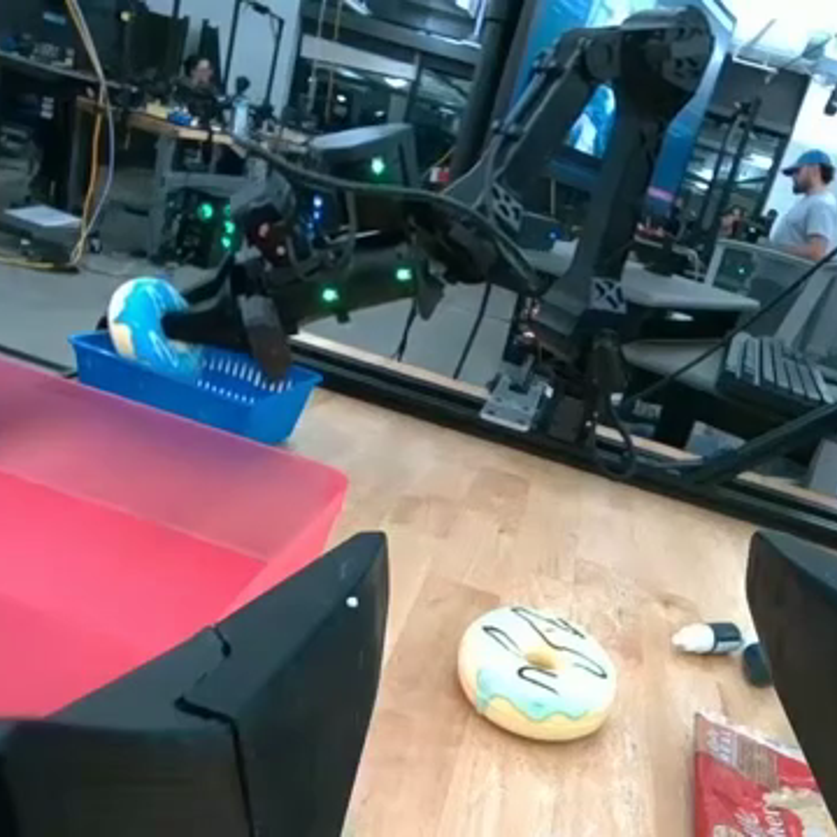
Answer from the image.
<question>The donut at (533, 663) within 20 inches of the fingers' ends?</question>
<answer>Yes.</answer>
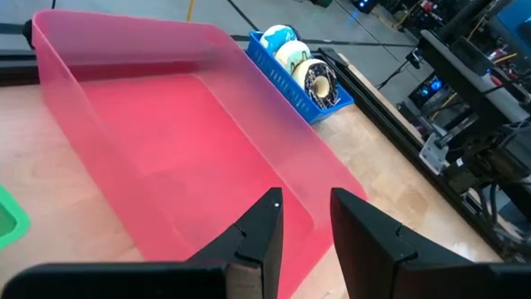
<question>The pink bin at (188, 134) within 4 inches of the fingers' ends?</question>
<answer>No.</answer>
